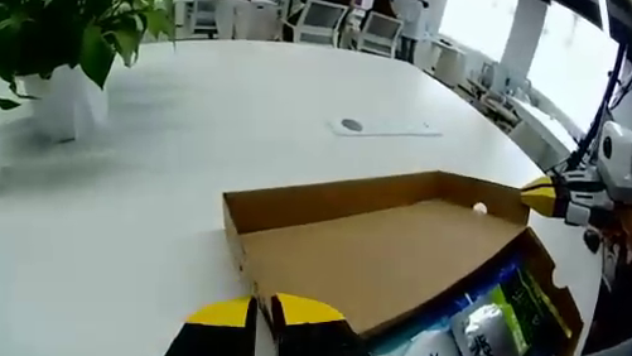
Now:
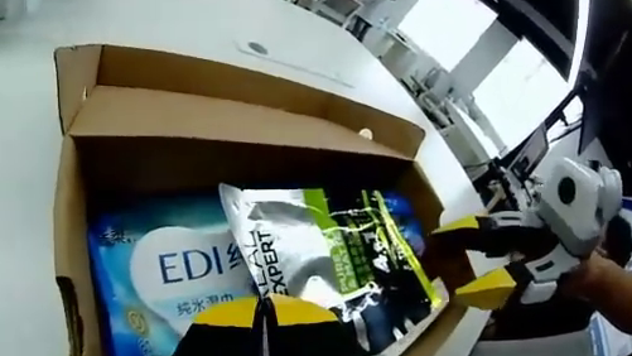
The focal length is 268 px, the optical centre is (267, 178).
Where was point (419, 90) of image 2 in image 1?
[479, 91]
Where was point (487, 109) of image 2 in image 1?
[544, 89]
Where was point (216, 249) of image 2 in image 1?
out of view
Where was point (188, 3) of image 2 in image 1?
[260, 86]
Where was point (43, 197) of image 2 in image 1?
out of view
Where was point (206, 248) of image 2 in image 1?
out of view
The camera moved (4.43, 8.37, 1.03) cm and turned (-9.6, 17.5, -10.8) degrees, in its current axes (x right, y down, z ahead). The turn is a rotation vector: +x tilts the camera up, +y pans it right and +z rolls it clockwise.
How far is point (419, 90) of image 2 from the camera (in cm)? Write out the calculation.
Match in image 1: (479, 91)
Lens distortion: too large to triangulate
Depth by eye ≈ 372.2 cm
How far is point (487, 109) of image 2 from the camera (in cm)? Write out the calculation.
Match in image 1: (544, 89)
Lens distortion: too large to triangulate
Depth by eye ≈ 339.4 cm
